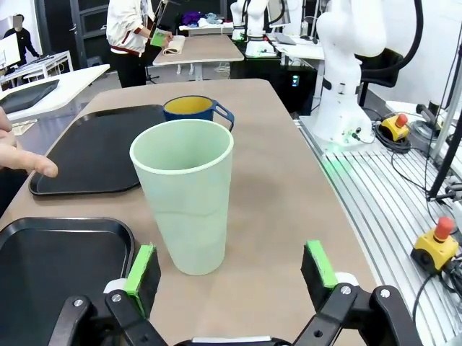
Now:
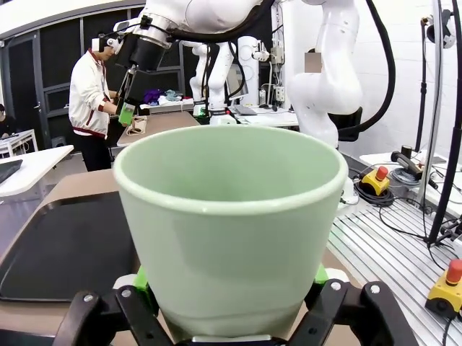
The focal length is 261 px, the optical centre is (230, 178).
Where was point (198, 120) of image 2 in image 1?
[236, 44]
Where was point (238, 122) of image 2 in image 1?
[275, 50]
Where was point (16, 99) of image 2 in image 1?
[50, 23]
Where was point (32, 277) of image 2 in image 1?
[66, 176]
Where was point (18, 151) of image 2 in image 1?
[53, 72]
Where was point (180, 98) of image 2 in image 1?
[221, 21]
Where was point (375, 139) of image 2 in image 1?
[414, 90]
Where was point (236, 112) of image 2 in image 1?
[275, 39]
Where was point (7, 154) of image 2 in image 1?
[42, 76]
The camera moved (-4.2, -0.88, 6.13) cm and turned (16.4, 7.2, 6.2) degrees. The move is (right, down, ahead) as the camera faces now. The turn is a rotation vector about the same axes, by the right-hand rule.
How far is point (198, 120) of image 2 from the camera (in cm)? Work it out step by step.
Same point in image 1: (236, 44)
Lens distortion: too large to triangulate
Depth by eye ≈ 221.1 cm
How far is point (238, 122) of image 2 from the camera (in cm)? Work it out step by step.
Same point in image 1: (275, 50)
Lens distortion: too large to triangulate
Depth by eye ≈ 186.9 cm
